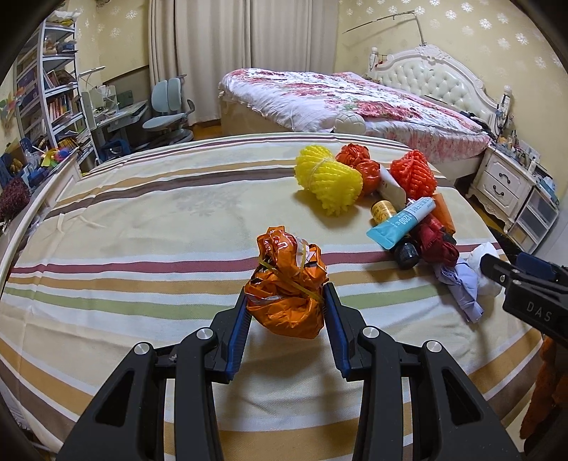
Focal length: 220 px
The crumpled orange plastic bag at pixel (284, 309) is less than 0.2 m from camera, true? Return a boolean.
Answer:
true
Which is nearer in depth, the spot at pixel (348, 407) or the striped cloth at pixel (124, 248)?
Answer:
the spot at pixel (348, 407)
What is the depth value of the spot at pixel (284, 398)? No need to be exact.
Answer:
about 10 cm
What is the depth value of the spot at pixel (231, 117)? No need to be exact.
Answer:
about 161 cm
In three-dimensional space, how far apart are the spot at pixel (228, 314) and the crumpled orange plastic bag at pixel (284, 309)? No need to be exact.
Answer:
about 3 cm
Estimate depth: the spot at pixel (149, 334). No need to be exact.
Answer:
about 12 cm
